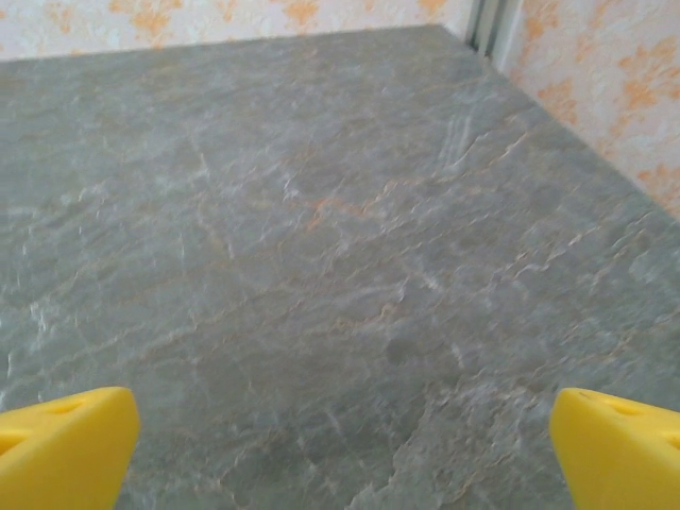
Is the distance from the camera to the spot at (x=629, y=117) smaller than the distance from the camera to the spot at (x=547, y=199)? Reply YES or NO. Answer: NO
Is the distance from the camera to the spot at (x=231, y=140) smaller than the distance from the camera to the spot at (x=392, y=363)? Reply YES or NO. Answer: NO
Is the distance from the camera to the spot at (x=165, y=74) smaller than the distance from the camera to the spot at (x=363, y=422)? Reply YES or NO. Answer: NO
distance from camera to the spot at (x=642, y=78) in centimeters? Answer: 32 centimeters
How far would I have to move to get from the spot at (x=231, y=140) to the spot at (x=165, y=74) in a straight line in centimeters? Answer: 13 centimeters
